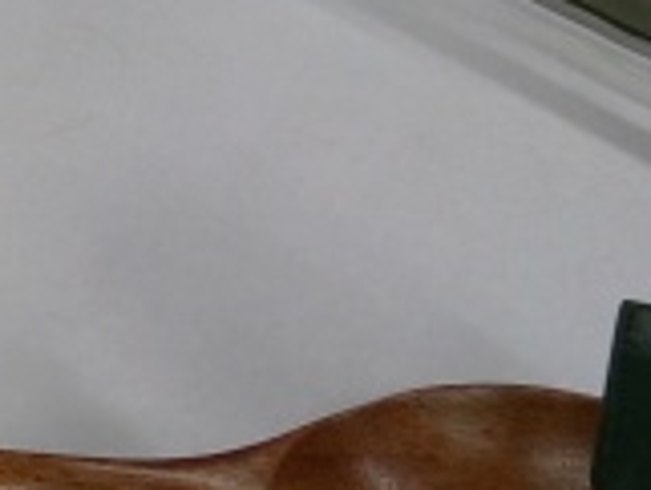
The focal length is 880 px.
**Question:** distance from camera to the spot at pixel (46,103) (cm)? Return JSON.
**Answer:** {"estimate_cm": 18.6}

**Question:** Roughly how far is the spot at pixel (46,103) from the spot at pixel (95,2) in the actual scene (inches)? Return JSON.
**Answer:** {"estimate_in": 1.5}

